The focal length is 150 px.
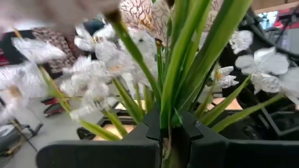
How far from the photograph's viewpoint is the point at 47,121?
101.43 inches

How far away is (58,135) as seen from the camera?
2123mm

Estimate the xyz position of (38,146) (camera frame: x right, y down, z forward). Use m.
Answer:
(-1.498, 0.820, 2.001)

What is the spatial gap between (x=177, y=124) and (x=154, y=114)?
0.045ft

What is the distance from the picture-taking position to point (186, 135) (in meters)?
0.065

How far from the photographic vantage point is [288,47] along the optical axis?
0.689 metres

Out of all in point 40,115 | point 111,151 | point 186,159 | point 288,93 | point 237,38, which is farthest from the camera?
point 40,115

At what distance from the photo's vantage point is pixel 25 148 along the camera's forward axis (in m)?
2.062

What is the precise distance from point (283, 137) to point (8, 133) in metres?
3.121

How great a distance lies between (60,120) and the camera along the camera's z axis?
250.9 cm

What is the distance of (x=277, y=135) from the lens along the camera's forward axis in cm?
17.5

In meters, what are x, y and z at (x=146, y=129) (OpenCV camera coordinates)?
(-0.002, 0.019, 0.067)

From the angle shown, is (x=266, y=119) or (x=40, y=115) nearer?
(x=266, y=119)

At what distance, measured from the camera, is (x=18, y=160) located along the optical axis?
1857mm

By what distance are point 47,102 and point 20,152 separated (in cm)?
101.8

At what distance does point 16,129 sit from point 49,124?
16.40 inches

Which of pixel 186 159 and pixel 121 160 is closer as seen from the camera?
pixel 121 160

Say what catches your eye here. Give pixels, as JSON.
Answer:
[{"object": "white spray", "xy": [169, 117]}]
